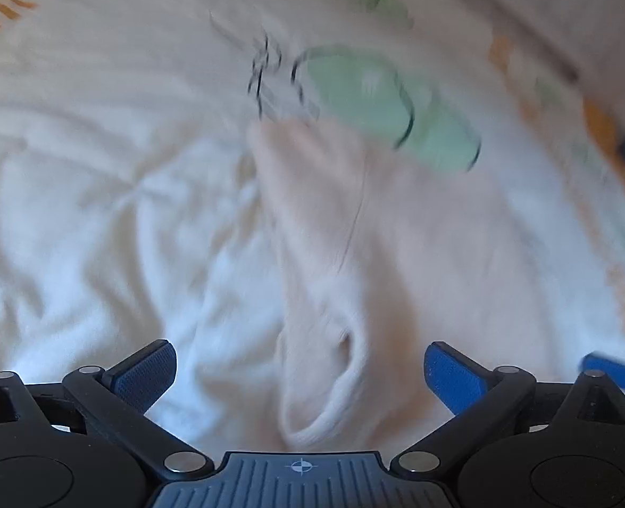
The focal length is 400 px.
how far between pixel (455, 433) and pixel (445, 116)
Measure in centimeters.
~46.6 cm
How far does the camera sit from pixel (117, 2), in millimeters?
The depth is 307 mm.
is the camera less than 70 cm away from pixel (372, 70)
yes
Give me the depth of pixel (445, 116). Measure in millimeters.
Approximately 462 mm.
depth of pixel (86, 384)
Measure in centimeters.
I'd estimate 8.4 cm.
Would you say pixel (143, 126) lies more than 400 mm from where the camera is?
no
